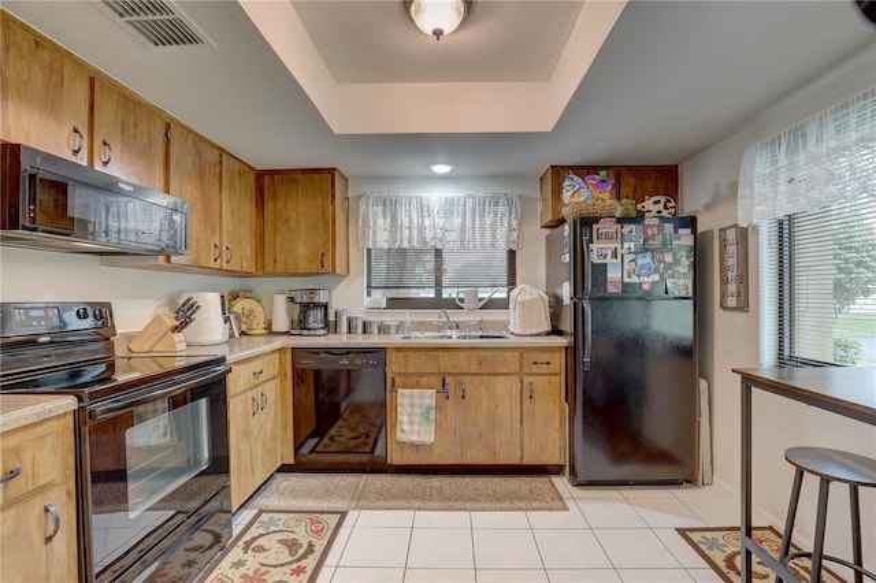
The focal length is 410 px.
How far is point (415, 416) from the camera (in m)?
2.641
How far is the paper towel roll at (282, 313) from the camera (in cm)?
315.8
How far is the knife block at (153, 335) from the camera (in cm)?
210.2
